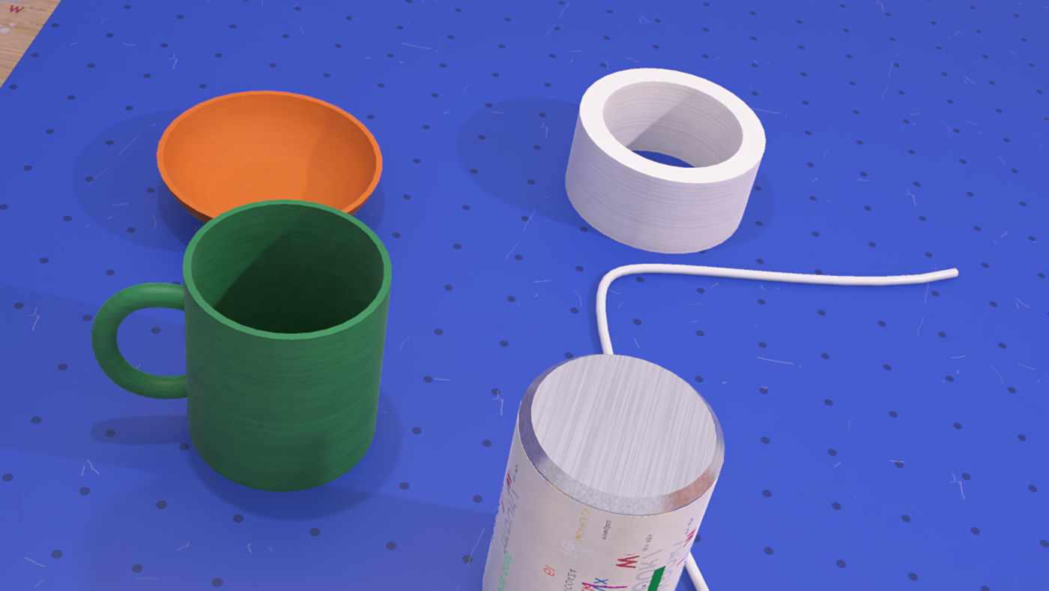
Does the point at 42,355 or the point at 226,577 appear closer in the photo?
the point at 226,577

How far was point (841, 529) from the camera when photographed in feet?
1.98

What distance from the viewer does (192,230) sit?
2.237 feet

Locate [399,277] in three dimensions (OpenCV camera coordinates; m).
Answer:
(-0.062, -0.009, 0.679)

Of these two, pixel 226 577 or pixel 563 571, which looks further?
pixel 226 577

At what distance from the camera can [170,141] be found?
0.69 meters

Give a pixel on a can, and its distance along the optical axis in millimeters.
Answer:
(604, 479), 461 millimeters

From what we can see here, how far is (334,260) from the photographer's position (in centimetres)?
58.5

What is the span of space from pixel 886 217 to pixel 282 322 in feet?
1.17

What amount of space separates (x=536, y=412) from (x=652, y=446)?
42 mm

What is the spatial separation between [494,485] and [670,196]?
189 mm

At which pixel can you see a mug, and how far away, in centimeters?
(266, 379), 52.7 centimeters

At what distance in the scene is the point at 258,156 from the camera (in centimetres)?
72.4

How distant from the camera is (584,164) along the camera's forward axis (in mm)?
718

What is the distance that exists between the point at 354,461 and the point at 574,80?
1.080 feet

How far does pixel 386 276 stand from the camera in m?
0.55

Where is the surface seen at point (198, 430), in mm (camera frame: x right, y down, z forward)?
(-136, 56, 571)

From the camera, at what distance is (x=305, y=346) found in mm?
517

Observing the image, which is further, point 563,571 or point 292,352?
point 292,352
